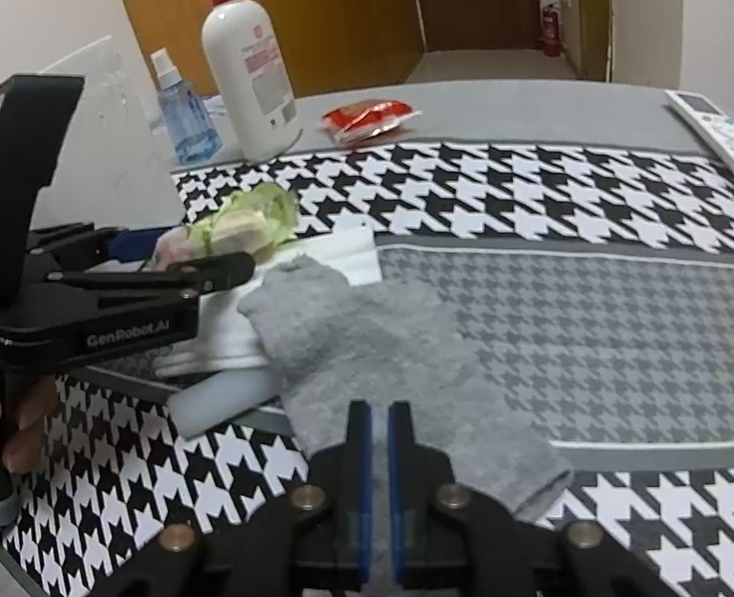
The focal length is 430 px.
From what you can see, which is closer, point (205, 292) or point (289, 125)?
point (205, 292)

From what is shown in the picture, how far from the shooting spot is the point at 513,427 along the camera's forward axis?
140 millimetres

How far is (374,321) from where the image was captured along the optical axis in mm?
159

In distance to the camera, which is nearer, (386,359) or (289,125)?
(386,359)

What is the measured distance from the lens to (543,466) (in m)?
0.12

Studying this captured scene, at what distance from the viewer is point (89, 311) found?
0.422 feet

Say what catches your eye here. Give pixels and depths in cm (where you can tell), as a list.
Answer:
- sock (377, 332): 15.7 cm
- remote (731, 145)
- packet (245, 214): 21.8 cm

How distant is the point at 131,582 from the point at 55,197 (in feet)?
0.80

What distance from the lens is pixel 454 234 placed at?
0.746ft

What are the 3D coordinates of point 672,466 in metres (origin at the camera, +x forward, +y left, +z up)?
(0.114, -0.108, -0.059)

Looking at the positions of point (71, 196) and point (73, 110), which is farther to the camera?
point (71, 196)

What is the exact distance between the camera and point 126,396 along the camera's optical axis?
0.19m

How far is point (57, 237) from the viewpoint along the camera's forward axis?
0.19m

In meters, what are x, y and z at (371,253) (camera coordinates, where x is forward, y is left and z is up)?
(0.215, -0.002, 0.023)

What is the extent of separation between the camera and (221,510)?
142mm

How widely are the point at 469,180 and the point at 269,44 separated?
0.21 meters

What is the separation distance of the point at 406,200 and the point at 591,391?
0.16 m

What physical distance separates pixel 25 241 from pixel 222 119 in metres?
0.45
